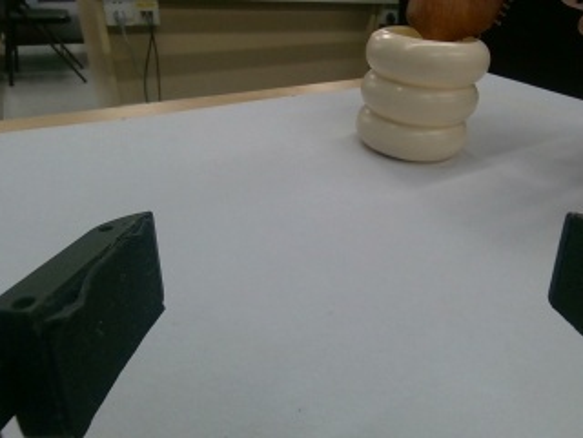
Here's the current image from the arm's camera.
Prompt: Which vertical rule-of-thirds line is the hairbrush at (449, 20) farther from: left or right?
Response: Left.

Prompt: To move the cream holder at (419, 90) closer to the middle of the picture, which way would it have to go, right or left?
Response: Left.

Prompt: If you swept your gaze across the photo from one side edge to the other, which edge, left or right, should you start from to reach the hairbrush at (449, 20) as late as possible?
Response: Left.

